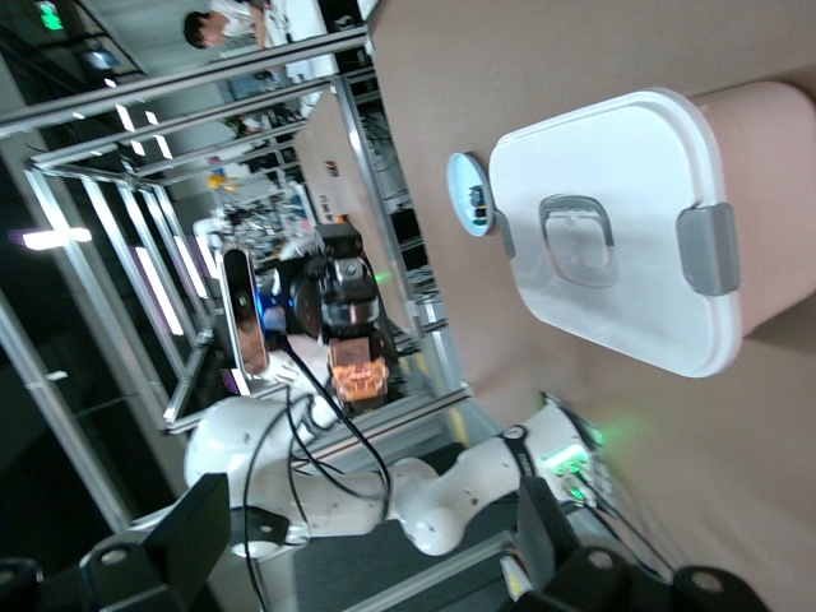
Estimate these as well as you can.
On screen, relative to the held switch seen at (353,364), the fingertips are lower.
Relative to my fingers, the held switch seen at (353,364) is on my left.
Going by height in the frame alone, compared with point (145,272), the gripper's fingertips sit lower.
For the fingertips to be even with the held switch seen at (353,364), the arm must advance 19 cm.
